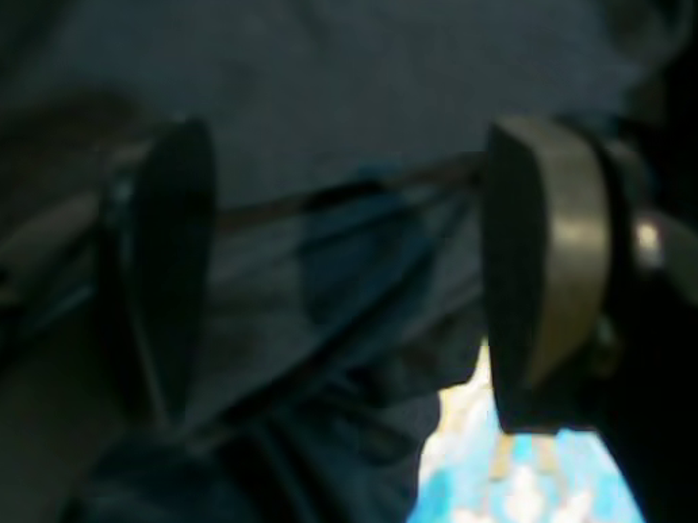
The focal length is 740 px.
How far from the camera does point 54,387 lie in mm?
86

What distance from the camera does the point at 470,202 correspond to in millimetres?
172

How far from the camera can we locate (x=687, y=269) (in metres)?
0.083

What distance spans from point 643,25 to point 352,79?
0.080 meters

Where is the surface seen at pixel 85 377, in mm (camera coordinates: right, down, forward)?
(-32, 14, 92)

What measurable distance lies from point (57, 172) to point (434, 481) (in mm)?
125

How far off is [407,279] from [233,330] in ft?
0.133

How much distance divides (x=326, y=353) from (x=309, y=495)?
0.117 feet

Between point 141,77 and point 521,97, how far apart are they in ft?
0.284

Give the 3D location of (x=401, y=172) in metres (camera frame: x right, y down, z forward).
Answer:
(0.012, -0.020, 0.165)

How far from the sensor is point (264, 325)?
162 mm

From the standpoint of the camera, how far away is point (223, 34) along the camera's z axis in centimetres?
15.3

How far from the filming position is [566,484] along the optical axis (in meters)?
0.215

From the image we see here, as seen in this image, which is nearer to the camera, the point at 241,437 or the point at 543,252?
the point at 543,252

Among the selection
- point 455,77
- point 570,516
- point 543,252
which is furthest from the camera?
point 570,516

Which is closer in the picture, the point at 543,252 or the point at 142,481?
the point at 543,252

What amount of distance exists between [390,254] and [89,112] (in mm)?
70

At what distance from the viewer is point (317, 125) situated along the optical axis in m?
0.159

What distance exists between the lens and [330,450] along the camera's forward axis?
0.176 metres

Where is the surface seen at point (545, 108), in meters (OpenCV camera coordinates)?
(0.047, -0.037, 0.173)

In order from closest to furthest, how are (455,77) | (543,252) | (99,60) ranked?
(543,252), (99,60), (455,77)

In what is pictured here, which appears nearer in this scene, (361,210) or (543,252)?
(543,252)

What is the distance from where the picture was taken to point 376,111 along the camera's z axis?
16.3 centimetres
